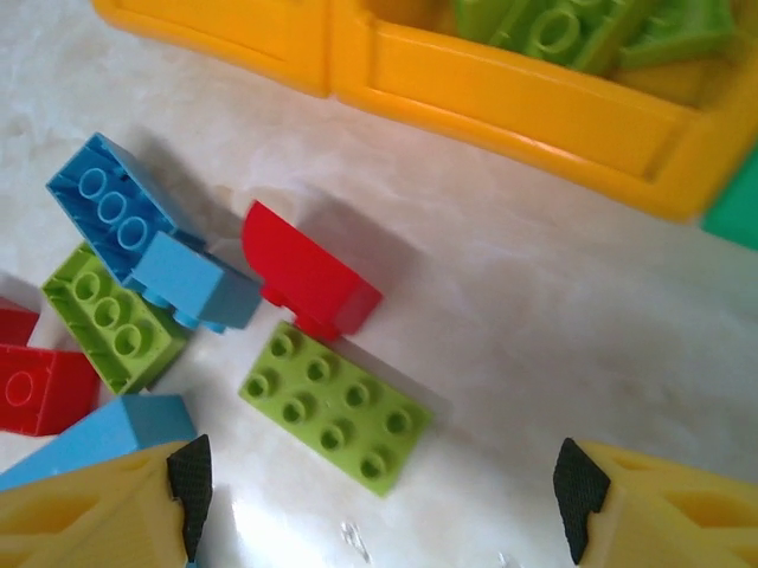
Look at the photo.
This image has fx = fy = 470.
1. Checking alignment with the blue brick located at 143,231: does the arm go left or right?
left
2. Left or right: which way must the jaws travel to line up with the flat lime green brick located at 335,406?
left
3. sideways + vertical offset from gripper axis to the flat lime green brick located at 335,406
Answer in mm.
15 mm left, then 31 mm down
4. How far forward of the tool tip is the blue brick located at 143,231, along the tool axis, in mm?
109 mm
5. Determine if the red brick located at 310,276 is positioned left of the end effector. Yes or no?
yes
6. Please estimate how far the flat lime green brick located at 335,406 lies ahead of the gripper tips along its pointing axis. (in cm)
5.6 cm
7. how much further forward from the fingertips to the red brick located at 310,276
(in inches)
2.5 in
